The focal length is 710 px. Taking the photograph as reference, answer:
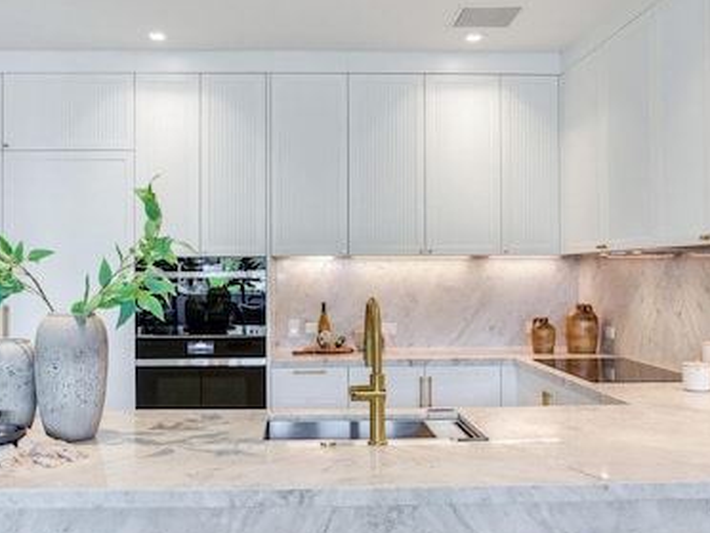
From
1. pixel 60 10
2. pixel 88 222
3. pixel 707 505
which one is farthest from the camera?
pixel 88 222

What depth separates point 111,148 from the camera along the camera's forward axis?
4.07 m

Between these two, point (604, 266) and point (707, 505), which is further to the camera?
point (604, 266)

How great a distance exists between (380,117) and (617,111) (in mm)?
1320

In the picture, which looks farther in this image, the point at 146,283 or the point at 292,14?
the point at 292,14

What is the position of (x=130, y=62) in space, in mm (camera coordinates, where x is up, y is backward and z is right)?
(1170, -4075, -1290)

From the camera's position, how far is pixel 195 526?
1.57 meters

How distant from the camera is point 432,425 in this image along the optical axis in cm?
222

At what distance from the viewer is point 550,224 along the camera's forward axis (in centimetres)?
427

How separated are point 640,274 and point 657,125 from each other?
1.00 m

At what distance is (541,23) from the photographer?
3727mm

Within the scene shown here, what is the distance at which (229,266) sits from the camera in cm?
403

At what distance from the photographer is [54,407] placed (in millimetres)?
1694

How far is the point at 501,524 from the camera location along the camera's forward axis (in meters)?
1.62

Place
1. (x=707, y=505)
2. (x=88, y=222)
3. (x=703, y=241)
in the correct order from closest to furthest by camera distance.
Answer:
(x=707, y=505)
(x=703, y=241)
(x=88, y=222)

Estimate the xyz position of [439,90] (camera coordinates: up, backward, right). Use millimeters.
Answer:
(1029, -4219, 495)

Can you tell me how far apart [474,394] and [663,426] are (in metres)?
1.98

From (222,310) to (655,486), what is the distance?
2884mm

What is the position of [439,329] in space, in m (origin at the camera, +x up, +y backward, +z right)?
(-0.40, -4.54, 0.54)

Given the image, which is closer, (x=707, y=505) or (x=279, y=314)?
(x=707, y=505)

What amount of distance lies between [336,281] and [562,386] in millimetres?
1663

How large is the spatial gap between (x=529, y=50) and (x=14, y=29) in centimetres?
283

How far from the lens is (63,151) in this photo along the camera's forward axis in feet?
13.3
